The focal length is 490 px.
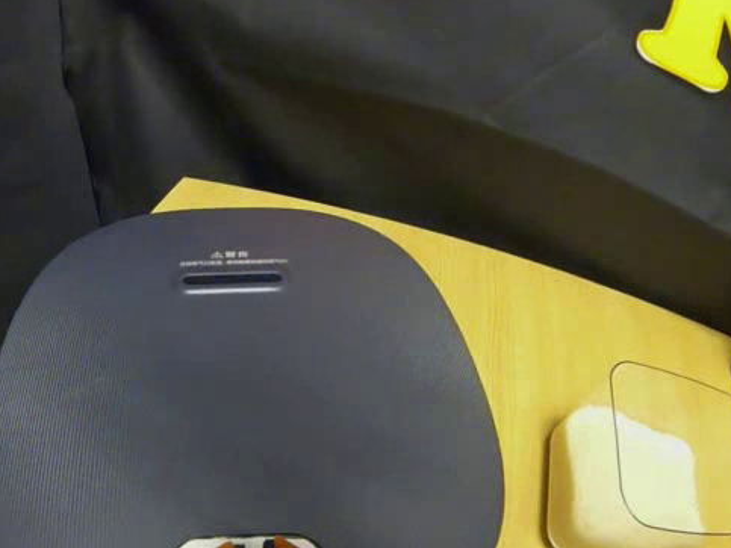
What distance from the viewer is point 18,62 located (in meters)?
0.49

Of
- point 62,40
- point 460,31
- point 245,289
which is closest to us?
point 245,289

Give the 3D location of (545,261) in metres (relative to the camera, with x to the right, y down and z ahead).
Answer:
(0.253, -0.028, 0.640)

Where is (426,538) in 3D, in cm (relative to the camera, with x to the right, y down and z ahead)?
(2.7, 10.6, 15.0)

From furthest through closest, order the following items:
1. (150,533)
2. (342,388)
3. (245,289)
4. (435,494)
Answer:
1. (245,289)
2. (342,388)
3. (435,494)
4. (150,533)

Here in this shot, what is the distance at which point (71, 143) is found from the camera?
0.62 meters

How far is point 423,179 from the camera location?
0.59 metres

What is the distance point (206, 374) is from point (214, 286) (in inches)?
2.10

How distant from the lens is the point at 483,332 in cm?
50.4

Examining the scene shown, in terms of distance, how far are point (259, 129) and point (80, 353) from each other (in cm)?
47.1

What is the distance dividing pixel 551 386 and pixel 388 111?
14.82 inches

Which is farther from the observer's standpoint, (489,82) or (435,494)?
(489,82)

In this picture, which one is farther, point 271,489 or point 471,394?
point 471,394

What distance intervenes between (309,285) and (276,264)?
2.2cm

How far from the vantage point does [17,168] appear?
1.874ft

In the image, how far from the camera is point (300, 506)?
0.489ft

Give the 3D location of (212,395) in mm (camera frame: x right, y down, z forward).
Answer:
(-59, 54, 175)

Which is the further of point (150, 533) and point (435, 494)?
point (435, 494)

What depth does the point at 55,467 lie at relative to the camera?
13.7 cm

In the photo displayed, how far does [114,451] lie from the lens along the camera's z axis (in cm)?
14.8

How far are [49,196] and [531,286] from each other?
0.72 meters

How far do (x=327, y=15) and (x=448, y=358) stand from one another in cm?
45.5

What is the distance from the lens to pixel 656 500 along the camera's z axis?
0.27 m
